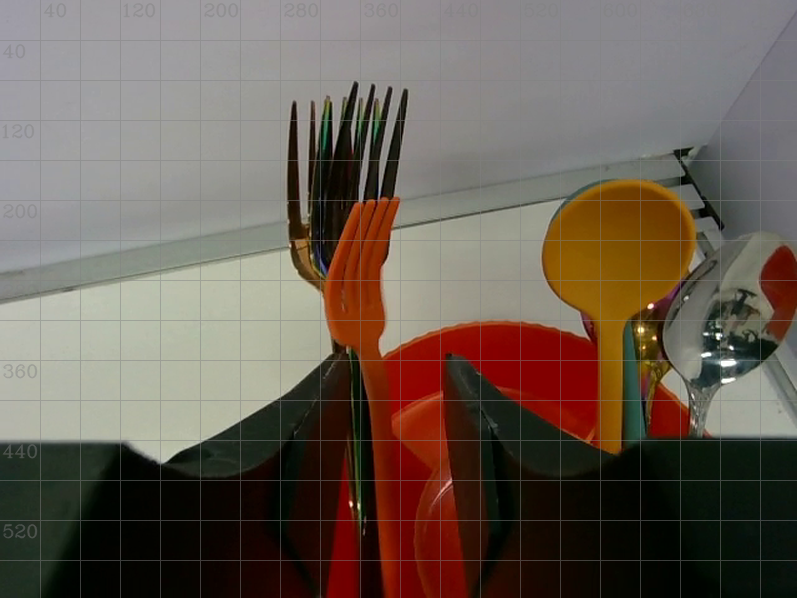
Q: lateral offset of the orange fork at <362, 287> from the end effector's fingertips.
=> Left: 0.009 m
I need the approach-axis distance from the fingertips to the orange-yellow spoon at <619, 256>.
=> About 0.016 m
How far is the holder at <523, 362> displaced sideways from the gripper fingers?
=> Right: 0.052 m
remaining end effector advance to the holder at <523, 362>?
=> About 0.029 m
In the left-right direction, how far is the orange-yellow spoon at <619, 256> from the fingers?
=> Right: 0.062 m
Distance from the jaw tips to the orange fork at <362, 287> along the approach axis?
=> About 0.015 m
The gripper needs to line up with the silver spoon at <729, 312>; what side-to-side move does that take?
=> Right: 0.092 m
